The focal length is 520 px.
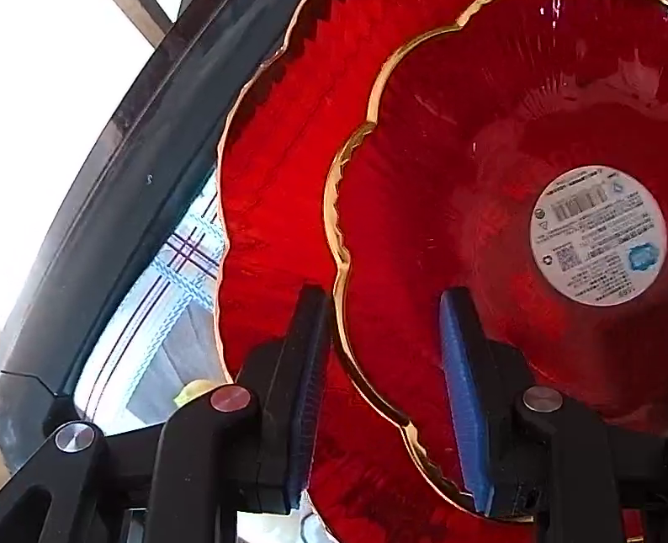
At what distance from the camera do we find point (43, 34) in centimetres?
109.4

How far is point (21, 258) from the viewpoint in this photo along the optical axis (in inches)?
40.10

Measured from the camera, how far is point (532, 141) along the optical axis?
144mm

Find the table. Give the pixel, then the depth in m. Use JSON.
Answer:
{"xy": [188, 99], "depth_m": 0.171}

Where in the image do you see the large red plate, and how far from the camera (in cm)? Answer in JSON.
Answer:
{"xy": [288, 133], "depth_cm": 12.4}

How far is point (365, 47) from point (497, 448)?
102 millimetres

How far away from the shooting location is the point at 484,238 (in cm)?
14.5

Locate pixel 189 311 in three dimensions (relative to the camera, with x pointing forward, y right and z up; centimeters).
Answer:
(15.8, -4.5, -1.3)

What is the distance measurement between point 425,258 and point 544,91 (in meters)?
0.064

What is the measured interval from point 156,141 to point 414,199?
0.093 metres

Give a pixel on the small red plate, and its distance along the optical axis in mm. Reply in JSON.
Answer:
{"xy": [558, 167], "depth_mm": 143}

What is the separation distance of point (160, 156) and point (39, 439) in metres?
0.109

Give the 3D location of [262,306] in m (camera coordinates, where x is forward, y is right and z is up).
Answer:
(0.117, -0.016, -0.008)

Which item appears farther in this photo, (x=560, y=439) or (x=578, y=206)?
(x=578, y=206)

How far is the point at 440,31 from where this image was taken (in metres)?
0.129

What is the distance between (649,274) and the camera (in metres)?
0.135

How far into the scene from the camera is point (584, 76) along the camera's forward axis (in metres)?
0.140

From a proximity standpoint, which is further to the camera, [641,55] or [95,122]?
[95,122]

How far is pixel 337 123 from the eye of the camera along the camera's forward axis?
128mm

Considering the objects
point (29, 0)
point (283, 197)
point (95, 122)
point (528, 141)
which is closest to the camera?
point (283, 197)
